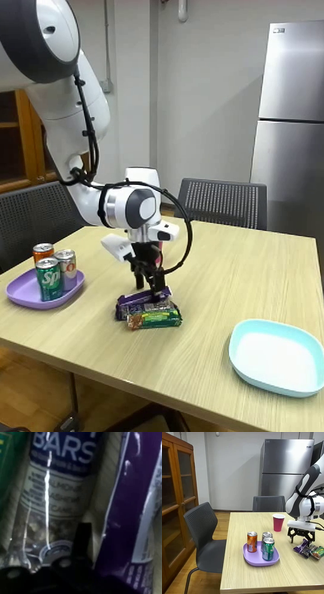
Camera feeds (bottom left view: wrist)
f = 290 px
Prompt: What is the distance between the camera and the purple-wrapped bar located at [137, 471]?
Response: 127 mm

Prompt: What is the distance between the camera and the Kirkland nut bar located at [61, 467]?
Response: 135 mm

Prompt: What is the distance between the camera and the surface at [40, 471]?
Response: 138 mm

